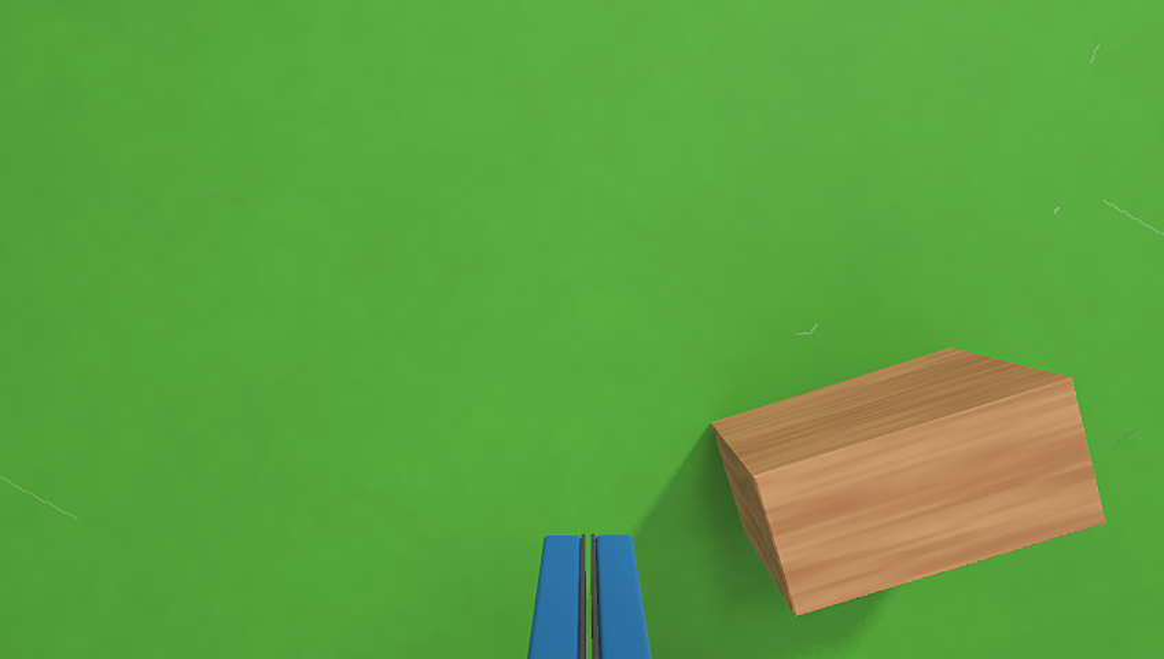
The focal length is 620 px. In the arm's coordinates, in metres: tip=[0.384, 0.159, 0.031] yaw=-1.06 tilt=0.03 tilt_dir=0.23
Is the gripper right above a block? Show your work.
Block: pixel (908, 474)
Spot straight below the gripper: (584, 408)
Offset right in the picture ≈ 0.084 m
Offset up in the picture ≈ -0.006 m
Picture right, in the arm's axes = (cos(yaw), sin(yaw)) = (cos(-1.06), sin(-1.06)) = (0.489, -0.872)
Picture up, in the arm's axes = (-sin(yaw), cos(yaw)) = (0.872, 0.489)
Move = offset right * picture right + offset up * picture up = 0.084 * (0.489, -0.872) + (-0.006) * (0.872, 0.489) = (0.036, -0.076) m
Goal = tip + move = (0.384, 0.159) + (0.036, -0.076) = (0.420, 0.083) m
Distance to move = sqrt(0.036^2 + (-0.076)^2) = 0.084 m
Lined up (within 0.02 m)? 0.084 >= 0.02, so no
